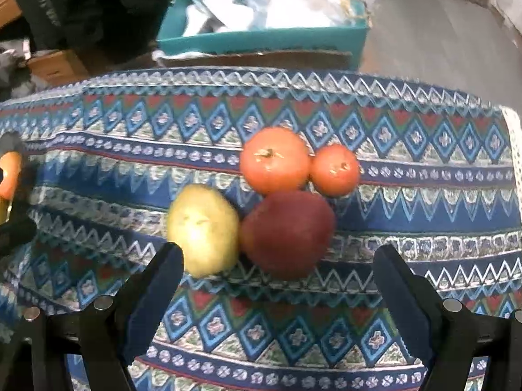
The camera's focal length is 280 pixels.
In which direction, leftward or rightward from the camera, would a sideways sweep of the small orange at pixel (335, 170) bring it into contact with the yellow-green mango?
leftward
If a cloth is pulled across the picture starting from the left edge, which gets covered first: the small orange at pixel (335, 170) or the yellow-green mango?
the yellow-green mango
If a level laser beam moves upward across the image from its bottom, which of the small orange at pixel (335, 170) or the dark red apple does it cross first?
the dark red apple
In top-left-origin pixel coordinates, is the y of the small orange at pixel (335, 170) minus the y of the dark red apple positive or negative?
negative
